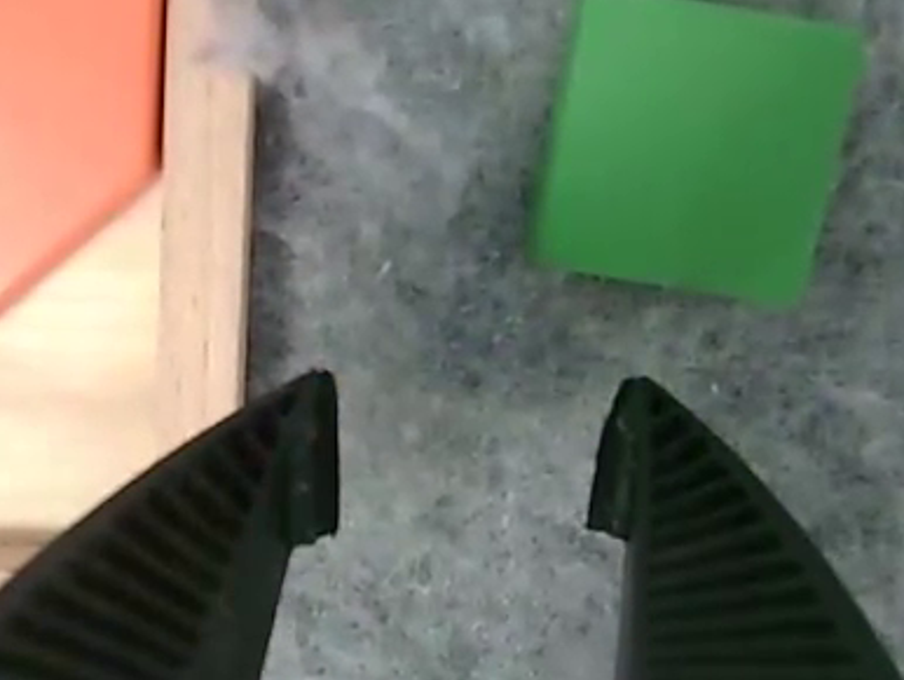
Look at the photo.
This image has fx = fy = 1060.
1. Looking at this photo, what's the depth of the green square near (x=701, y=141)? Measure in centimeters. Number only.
13.9
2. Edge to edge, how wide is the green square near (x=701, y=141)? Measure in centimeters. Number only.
3.8
